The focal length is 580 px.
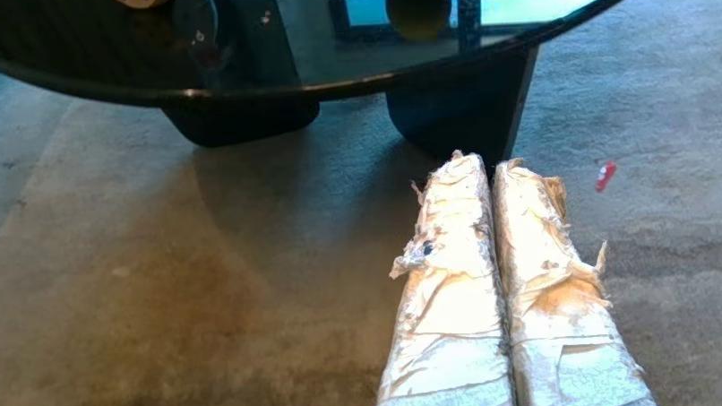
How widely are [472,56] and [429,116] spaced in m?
0.440

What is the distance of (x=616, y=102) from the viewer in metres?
1.008

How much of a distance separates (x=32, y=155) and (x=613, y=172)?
1.049m

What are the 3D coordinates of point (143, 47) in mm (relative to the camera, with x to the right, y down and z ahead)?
(-185, -135, 530)

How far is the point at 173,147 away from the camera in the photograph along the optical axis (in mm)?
1111

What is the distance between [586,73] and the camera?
1071mm

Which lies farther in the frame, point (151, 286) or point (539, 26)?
point (151, 286)

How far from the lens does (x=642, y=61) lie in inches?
42.14

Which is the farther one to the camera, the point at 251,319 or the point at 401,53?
the point at 251,319

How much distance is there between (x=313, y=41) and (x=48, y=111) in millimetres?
938

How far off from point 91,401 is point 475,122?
0.642 meters

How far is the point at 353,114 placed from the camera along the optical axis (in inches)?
43.11

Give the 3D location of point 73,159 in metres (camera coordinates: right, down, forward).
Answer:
(-0.520, -0.078, 1.132)

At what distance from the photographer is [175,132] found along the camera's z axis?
1140 mm

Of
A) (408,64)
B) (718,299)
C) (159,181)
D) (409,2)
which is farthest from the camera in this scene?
(159,181)

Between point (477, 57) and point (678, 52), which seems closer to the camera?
point (477, 57)

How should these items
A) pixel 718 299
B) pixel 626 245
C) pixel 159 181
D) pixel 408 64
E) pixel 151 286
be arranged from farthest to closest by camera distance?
pixel 159 181 → pixel 151 286 → pixel 626 245 → pixel 718 299 → pixel 408 64

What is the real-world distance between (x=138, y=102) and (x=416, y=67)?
0.747ft

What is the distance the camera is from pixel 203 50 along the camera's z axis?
0.514 metres

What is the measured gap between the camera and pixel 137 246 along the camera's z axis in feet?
3.184

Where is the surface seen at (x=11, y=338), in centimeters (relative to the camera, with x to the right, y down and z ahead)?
(-50.0, 19.6, 90.0)

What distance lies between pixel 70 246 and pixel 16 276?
85 millimetres

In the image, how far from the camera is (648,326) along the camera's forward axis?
2.394ft
